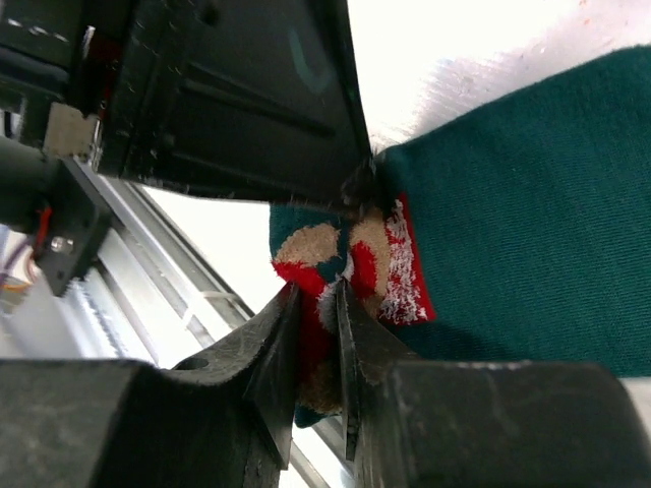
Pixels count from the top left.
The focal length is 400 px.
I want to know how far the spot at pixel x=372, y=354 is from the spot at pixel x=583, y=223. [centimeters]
roughly 7.0 centimeters
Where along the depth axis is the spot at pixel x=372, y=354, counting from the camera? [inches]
roughly 3.2 inches
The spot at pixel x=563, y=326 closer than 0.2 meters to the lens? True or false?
true
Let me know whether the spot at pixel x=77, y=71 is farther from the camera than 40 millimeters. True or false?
true
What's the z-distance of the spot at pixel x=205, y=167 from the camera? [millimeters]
roughly 95 millimeters
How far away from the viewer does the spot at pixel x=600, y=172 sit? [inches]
roughly 4.1 inches
